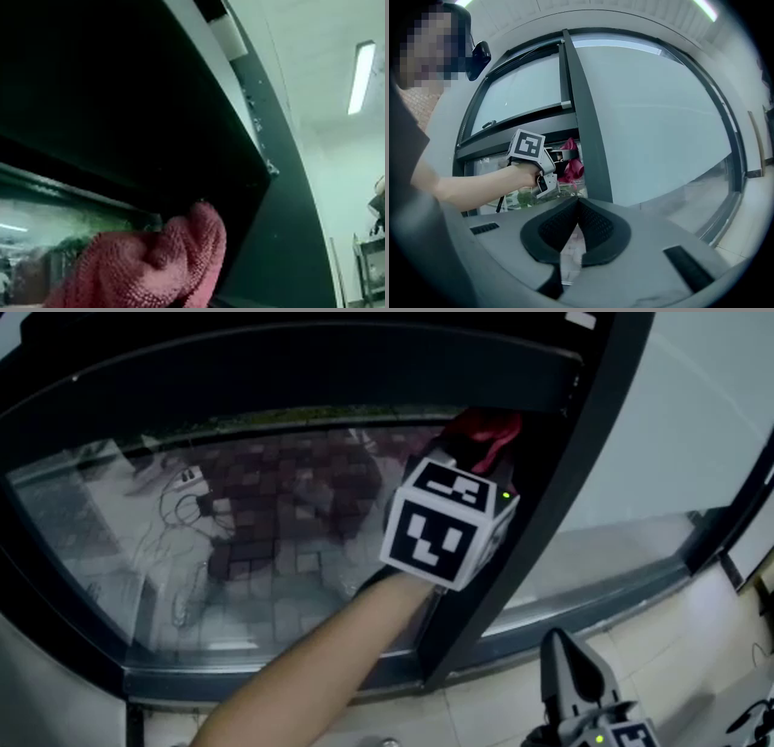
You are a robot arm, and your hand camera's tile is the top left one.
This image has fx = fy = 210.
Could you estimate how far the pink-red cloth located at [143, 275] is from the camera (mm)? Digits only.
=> 77
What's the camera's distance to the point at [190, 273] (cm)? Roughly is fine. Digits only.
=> 9
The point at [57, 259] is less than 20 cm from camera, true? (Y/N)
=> Y.
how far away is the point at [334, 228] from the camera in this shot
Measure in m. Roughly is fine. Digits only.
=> 2.41
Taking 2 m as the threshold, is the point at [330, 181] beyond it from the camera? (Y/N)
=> Y.
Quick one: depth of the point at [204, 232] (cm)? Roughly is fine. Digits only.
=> 10
